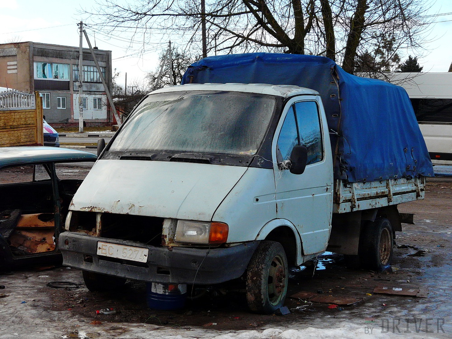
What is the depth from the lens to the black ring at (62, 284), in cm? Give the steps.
Edge pixels: (46, 285), (79, 284)
Actual size parallel to the image plane: about 34.7 cm
Apparent size = sqrt((79 - 46)^2 + (285 - 284)^2) = 33 px
Focal length: about 640 px
Depth = focal length * actual size / apparent size = 640 * 34.7 / 33 = 673.0 cm
